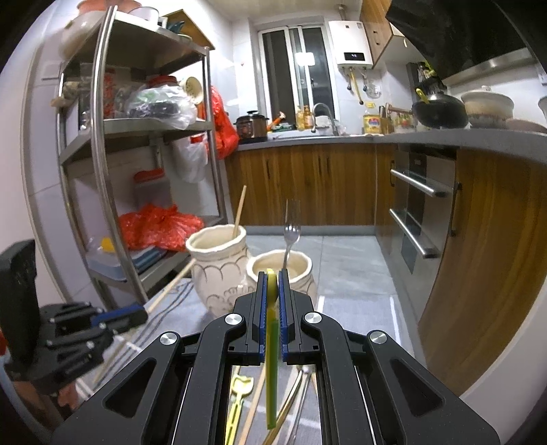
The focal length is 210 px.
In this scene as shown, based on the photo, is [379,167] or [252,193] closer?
[379,167]

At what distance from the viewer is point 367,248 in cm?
144.8

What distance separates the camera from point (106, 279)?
0.496 metres

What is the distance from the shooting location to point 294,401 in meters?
0.167

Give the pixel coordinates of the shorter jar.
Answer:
(297, 270)

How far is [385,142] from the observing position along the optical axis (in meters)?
1.042

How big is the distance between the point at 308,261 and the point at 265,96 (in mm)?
2297

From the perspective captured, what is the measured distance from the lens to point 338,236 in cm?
169.2

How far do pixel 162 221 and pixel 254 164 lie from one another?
1114 millimetres

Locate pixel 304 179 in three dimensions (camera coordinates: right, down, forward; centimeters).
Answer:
(23.3, -36.1, 158.4)

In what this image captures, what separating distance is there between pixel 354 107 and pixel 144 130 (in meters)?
1.925

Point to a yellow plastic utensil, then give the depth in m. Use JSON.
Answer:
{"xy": [271, 359], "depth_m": 0.103}

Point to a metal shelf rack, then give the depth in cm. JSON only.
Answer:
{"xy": [102, 171], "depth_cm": 35.5}

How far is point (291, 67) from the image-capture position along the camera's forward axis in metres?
1.807

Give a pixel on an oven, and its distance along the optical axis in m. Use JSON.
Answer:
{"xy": [421, 205], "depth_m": 0.668}

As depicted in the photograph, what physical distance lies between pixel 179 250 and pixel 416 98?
6.712 ft

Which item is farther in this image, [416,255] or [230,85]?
[230,85]

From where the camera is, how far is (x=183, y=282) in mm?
397

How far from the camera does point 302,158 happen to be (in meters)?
1.524

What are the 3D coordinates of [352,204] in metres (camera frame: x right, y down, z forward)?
(0.618, -0.177, 1.563)

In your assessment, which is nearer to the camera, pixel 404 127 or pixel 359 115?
pixel 404 127
